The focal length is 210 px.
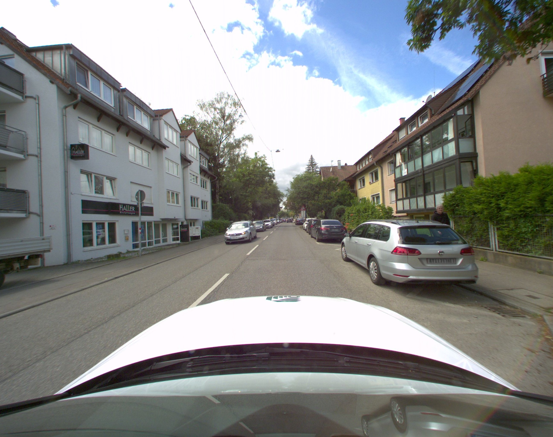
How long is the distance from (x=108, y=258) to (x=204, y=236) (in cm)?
1000

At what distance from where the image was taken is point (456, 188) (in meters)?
6.94

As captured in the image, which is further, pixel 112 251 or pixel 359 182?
pixel 359 182

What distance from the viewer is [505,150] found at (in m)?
10.7

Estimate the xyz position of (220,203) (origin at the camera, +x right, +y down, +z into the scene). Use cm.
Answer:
(-976, -223, 3390)

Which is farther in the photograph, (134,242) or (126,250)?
(134,242)

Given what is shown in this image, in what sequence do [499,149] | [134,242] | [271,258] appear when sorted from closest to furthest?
[271,258] → [499,149] → [134,242]

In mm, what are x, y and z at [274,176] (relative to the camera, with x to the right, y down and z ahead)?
(-1143, -8013, 40875)

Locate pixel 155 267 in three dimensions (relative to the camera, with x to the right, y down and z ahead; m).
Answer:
(-4.48, 1.80, 7.44)

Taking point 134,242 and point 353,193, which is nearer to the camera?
point 134,242

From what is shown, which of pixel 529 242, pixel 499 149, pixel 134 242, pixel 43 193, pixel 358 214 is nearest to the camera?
pixel 529 242

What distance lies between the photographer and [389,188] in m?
20.6

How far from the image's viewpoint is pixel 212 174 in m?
28.1

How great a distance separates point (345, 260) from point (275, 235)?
11.5 meters

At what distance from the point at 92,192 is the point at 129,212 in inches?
96.9

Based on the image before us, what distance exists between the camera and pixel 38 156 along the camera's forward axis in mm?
9563

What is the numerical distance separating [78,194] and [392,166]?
23.8 meters

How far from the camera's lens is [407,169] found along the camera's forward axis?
52.4ft

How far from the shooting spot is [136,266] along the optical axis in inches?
306

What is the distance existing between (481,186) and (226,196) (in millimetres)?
30176

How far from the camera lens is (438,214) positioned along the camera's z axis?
6856 millimetres

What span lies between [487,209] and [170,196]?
19390mm

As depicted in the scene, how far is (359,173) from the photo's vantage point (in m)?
27.5
